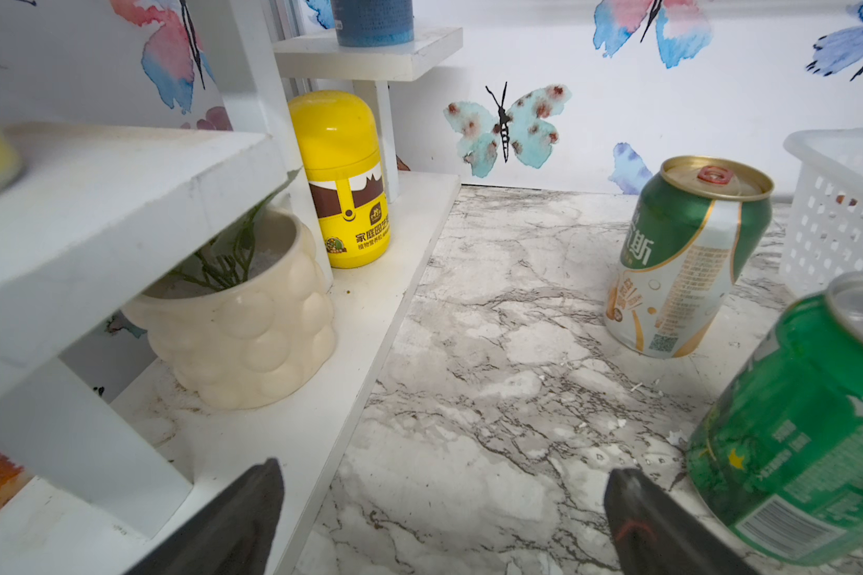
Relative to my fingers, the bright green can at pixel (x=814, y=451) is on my right.
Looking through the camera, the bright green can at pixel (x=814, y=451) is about 12 cm away.
